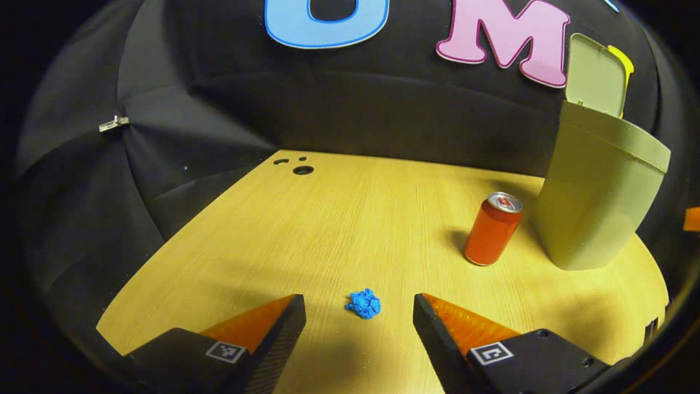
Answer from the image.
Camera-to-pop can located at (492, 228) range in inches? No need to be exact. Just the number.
11
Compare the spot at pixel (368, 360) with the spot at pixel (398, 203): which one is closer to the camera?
spot at pixel (368, 360)
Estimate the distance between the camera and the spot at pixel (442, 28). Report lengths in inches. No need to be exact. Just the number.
14
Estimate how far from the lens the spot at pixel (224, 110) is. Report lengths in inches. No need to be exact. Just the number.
22
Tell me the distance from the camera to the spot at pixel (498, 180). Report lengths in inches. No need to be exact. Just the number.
22
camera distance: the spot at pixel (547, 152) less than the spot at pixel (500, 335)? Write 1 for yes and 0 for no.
0
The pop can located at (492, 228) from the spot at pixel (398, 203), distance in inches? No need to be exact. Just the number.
9
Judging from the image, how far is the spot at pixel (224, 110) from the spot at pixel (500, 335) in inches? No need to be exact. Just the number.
30
